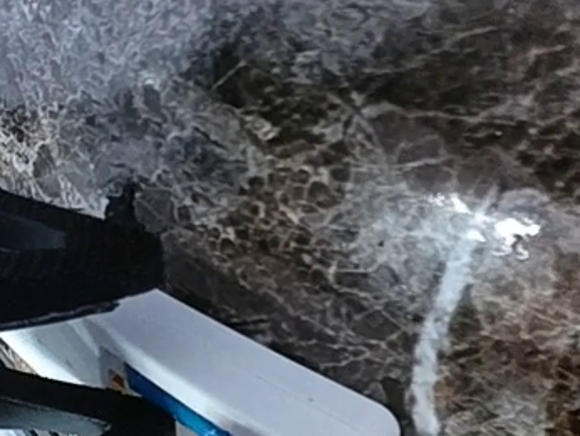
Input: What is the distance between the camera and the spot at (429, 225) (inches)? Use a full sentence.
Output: The spot at (429, 225) is at a depth of 3.1 inches.
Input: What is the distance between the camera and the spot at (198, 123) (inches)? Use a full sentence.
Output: The spot at (198, 123) is at a depth of 4.1 inches.
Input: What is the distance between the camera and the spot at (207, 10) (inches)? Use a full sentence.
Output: The spot at (207, 10) is at a depth of 3.7 inches.
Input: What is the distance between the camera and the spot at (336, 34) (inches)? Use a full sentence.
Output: The spot at (336, 34) is at a depth of 3.1 inches.
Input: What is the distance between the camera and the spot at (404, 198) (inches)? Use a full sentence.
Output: The spot at (404, 198) is at a depth of 3.2 inches.
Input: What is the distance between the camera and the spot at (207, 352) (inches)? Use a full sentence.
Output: The spot at (207, 352) is at a depth of 4.2 inches.
